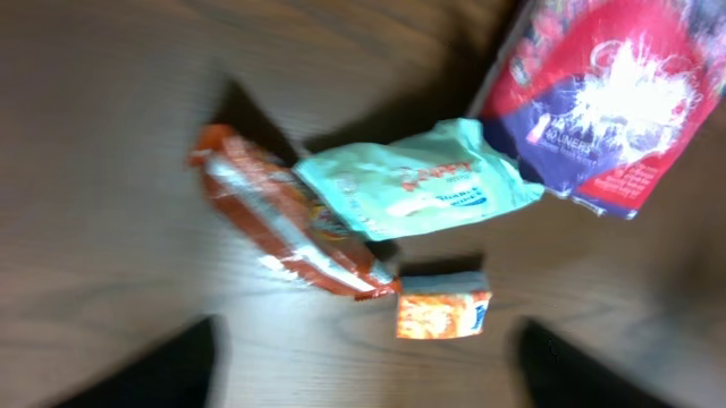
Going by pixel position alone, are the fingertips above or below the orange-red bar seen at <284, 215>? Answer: below
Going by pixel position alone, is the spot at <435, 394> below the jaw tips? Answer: yes
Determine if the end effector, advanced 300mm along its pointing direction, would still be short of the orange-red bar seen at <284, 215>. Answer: no
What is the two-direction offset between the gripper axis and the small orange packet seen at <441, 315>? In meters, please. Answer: right 0.061m; down 0.135m
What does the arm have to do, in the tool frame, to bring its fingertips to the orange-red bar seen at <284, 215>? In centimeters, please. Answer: left 4.9cm; down 3.3cm; forward 12.9cm
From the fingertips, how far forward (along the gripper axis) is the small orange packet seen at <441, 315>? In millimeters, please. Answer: 152mm
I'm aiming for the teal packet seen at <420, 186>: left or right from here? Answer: right
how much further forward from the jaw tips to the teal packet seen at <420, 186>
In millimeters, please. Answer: 118mm
